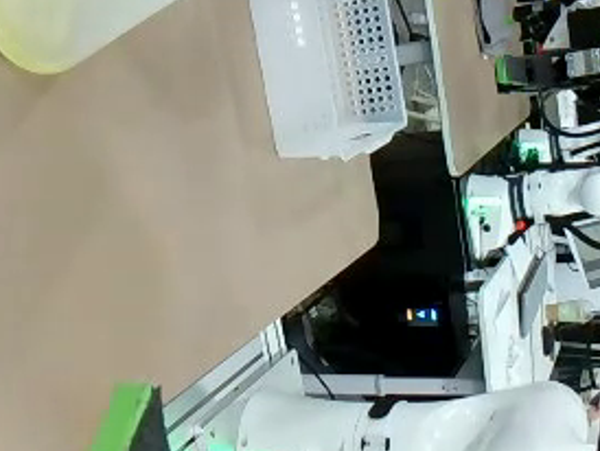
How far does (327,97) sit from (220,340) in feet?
0.836

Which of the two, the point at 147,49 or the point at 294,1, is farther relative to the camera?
the point at 294,1

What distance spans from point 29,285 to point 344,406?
500mm

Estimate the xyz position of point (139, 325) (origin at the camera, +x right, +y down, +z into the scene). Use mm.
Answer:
(-119, 73, 574)

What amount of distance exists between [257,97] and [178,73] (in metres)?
0.131

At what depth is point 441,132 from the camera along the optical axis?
1786mm

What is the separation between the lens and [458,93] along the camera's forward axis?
6.172 feet

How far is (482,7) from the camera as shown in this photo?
2.140 meters

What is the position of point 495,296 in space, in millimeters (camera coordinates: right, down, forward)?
(497, 185, 1976)

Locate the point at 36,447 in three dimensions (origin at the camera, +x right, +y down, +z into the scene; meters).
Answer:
(-0.167, 0.139, 0.468)

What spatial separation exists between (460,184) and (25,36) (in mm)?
1520

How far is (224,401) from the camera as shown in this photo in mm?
901

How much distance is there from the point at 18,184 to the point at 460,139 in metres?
1.506

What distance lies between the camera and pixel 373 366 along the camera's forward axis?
256.2 cm

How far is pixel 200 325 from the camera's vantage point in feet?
2.119

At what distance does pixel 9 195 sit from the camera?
46.8 cm

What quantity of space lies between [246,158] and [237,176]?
0.022 m

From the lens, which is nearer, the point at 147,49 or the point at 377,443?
the point at 147,49

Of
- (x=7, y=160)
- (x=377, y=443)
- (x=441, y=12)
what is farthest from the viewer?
(x=441, y=12)

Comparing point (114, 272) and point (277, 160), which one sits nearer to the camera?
point (114, 272)

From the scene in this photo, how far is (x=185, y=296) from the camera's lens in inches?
24.74

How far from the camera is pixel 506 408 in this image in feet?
2.692

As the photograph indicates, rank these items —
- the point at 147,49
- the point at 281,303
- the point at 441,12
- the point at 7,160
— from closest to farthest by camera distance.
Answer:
1. the point at 7,160
2. the point at 147,49
3. the point at 281,303
4. the point at 441,12
